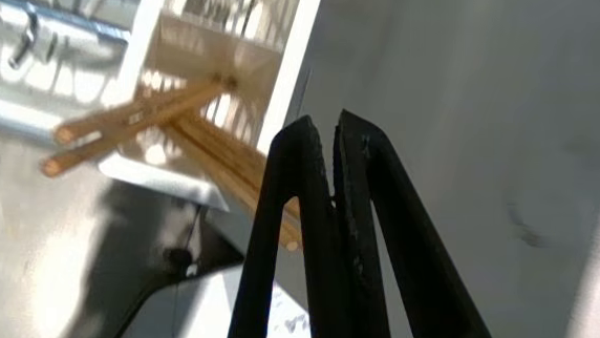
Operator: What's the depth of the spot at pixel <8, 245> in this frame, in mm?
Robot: Around 868 millimetres.
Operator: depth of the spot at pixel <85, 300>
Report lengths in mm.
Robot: The depth is 903 millimetres.
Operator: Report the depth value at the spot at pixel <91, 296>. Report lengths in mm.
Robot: Its depth is about 905 millimetres.
